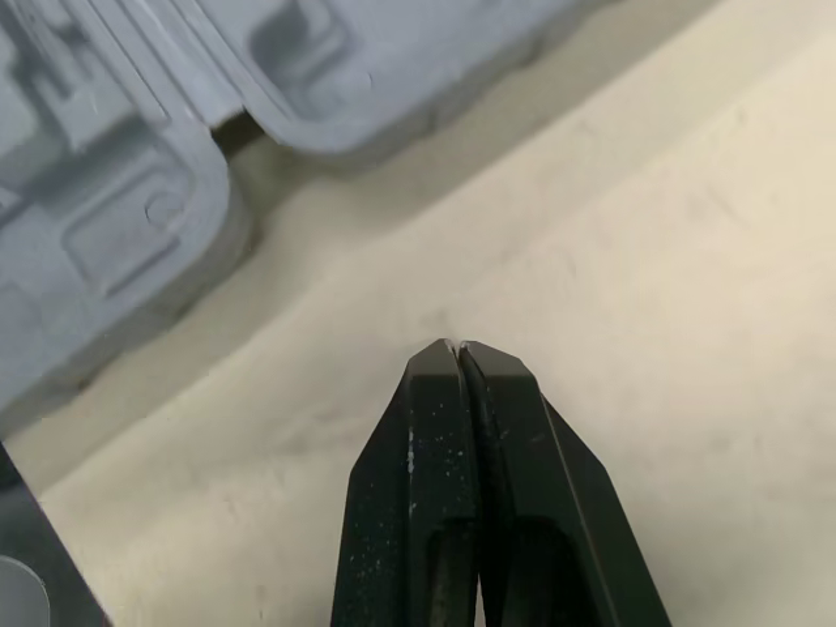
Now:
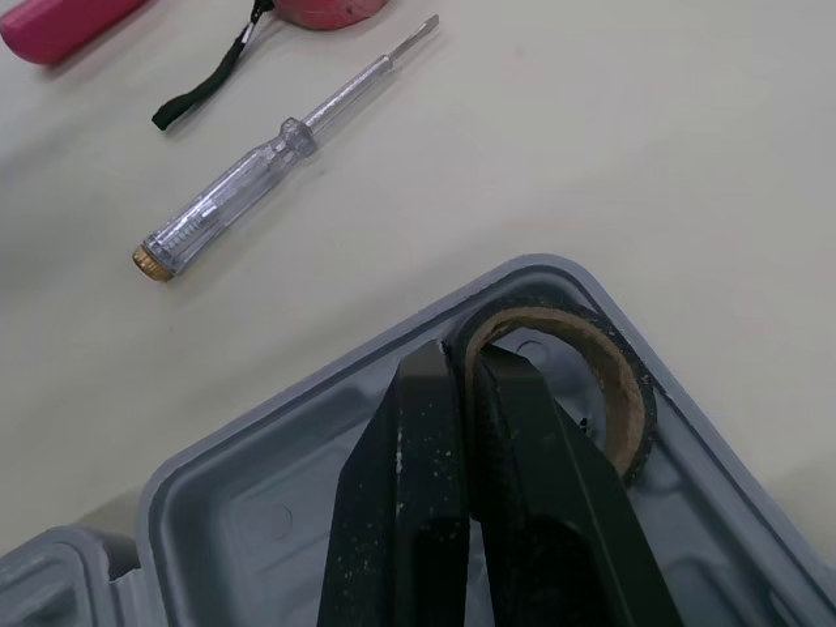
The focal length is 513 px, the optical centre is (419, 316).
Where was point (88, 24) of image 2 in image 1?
out of view
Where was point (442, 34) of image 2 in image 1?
out of view
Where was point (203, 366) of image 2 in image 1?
out of view
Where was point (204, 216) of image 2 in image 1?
out of view
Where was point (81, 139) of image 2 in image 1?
out of view
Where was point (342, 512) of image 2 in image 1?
on the gripper
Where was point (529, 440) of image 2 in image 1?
on the gripper
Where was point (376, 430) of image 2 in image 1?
on the gripper
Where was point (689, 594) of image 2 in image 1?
out of view
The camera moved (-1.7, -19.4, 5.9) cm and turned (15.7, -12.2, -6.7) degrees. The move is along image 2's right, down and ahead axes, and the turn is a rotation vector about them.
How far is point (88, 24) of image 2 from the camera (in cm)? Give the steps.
Match in image 1: out of view, so can't triangulate
Estimated depth ≈ 22.6 cm
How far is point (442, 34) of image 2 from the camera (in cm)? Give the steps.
Match in image 1: out of view, so can't triangulate
Estimated depth ≈ 18.2 cm
